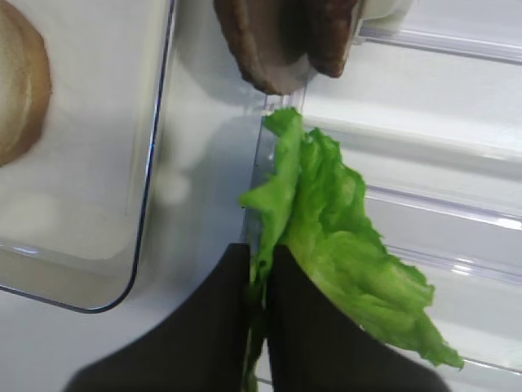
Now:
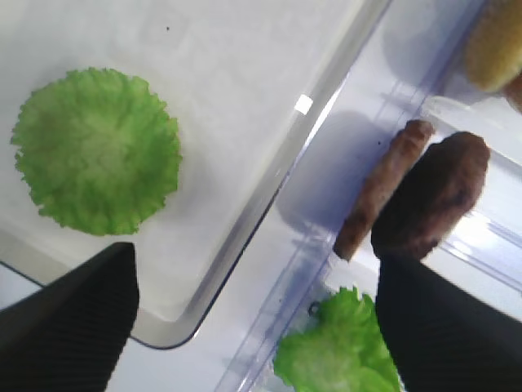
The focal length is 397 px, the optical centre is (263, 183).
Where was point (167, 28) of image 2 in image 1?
out of view
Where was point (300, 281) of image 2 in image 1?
[259, 170]
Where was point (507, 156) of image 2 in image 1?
out of view
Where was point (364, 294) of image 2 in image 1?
[315, 131]
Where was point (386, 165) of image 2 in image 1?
out of view
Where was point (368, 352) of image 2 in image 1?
[328, 203]
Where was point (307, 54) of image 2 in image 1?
out of view
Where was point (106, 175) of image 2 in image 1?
out of view
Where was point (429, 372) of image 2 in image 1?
on the gripper
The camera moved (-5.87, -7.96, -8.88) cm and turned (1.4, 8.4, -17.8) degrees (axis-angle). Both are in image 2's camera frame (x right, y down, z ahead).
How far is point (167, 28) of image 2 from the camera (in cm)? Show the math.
Same point in image 1: out of view, so can't triangulate
Depth by eye ≈ 28.1 cm
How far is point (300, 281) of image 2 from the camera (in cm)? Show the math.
Same point in image 1: (259, 170)
Lens distortion: small
Without the rotation = (259, 170) rotated by (-1.4, -8.4, 17.8) degrees = (204, 170)
Shift in y = 170 - 281 = -111 px
Pixels from centre = 170 - 183 = -13 px
Depth = (focal length * move down - pixels from centre * move ahead) / shift = (397 * (-7.96) - (-13) * (-8.88)) / (-111) = (-3160.12 - 115.44) / (-111) = -3275.56 / (-111) = 29.5 cm
